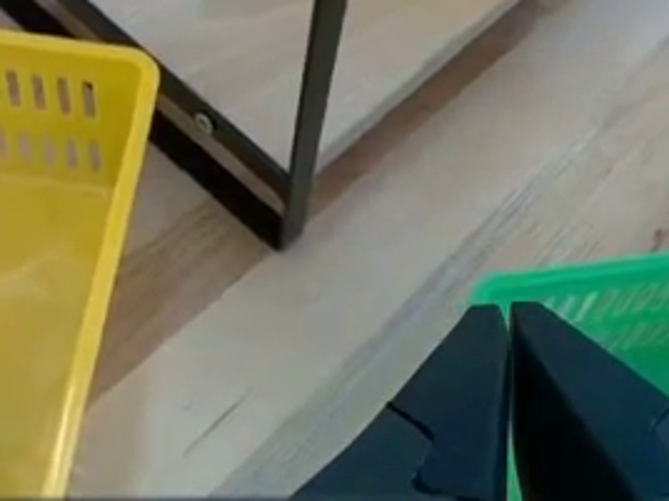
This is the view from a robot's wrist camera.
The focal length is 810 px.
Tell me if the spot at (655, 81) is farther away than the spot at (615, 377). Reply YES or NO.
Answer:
YES.
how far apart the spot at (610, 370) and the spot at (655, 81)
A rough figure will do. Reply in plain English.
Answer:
0.30 meters or so.
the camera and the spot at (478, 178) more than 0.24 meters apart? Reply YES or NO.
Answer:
YES.
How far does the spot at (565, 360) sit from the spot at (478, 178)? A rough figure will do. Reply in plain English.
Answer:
It's about 0.23 meters.
